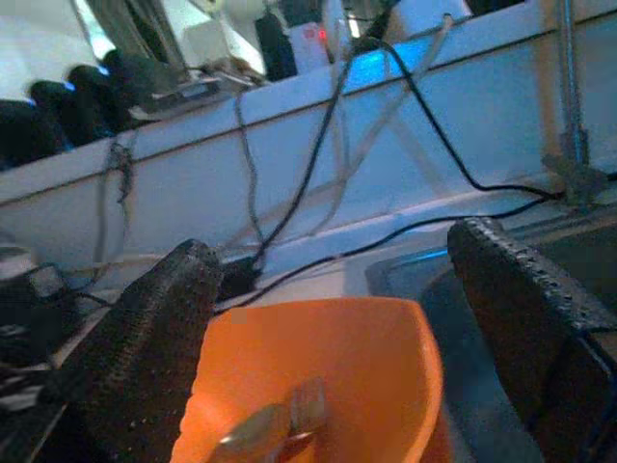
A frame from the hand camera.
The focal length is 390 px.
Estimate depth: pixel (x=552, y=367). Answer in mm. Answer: Approximately 63 millimeters.
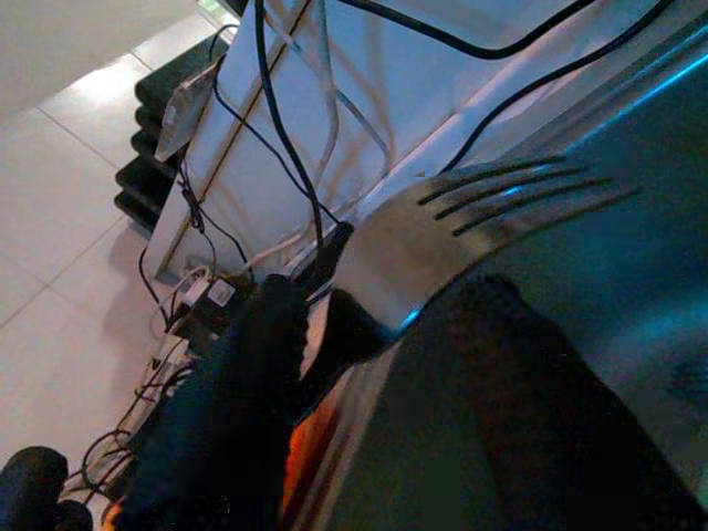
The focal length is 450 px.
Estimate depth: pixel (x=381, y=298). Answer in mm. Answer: Approximately 94 millimeters.
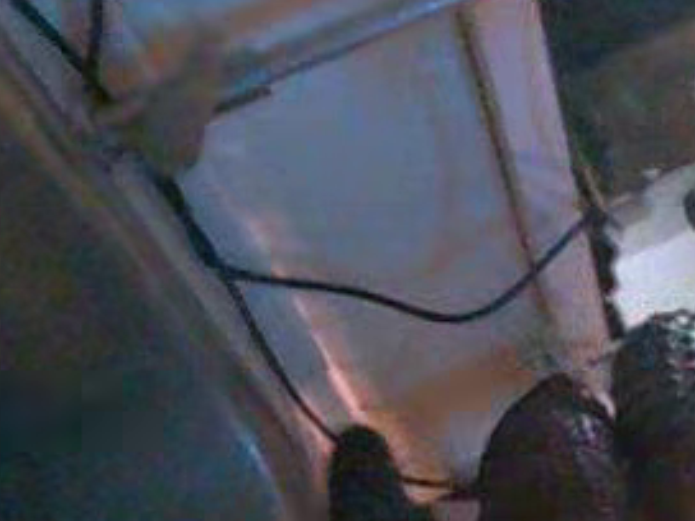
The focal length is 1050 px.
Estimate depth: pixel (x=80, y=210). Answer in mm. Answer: Approximately 489 millimeters.
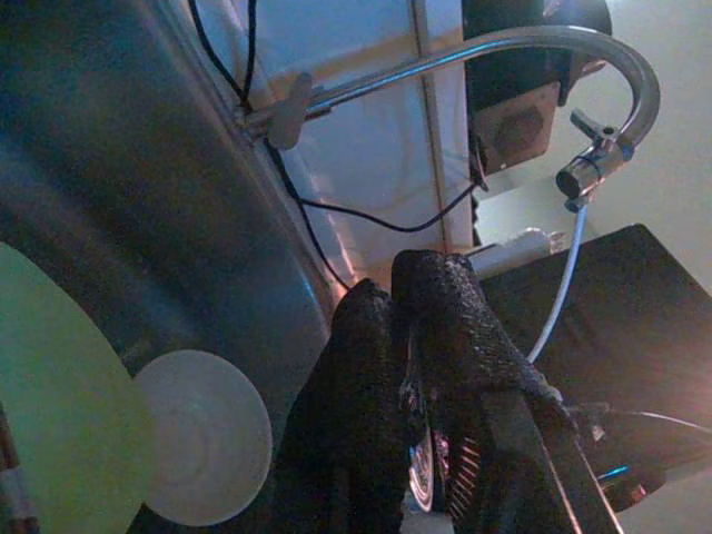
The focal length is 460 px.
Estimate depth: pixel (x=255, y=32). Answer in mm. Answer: Approximately 390 millimeters.
